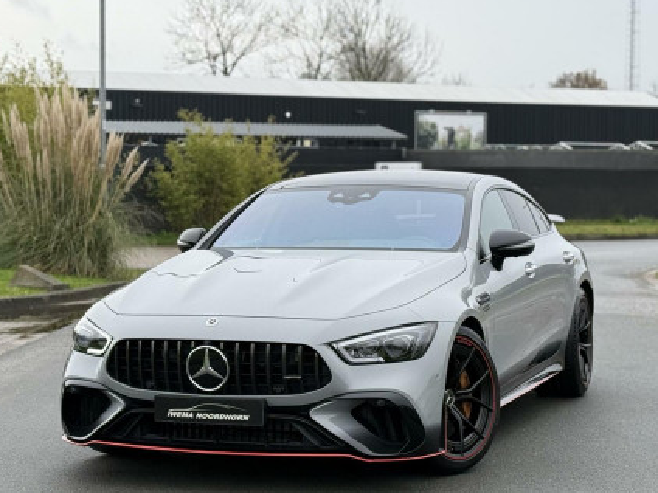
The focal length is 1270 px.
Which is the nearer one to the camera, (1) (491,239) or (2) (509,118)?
(1) (491,239)

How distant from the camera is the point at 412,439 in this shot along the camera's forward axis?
576 centimetres

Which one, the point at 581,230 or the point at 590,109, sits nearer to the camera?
the point at 581,230

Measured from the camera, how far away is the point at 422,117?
185 ft

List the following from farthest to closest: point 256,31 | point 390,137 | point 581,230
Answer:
point 256,31, point 390,137, point 581,230

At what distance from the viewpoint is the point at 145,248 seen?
64.8ft

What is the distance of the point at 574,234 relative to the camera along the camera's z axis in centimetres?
3747

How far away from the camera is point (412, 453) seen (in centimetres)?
578

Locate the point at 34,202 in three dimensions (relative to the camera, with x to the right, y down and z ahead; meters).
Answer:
(-4.30, -0.65, 18.47)

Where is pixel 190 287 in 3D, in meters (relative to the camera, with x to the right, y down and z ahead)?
(-0.69, 0.20, 6.26)

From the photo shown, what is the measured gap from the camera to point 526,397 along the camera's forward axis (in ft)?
28.4

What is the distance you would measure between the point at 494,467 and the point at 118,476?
1887 millimetres

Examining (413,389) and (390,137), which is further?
(390,137)

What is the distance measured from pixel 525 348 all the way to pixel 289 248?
4.92ft

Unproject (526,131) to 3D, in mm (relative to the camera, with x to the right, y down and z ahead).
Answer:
(9264, -5414, 59886)

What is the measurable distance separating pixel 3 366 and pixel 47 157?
843 centimetres

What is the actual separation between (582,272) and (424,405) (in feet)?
11.1

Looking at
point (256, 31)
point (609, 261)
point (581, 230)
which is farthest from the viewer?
point (256, 31)

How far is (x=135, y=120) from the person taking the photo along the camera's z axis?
5252cm

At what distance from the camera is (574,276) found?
28.2 feet

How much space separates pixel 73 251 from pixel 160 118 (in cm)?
3506

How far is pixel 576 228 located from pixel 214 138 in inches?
510

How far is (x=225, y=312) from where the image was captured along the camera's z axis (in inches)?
232
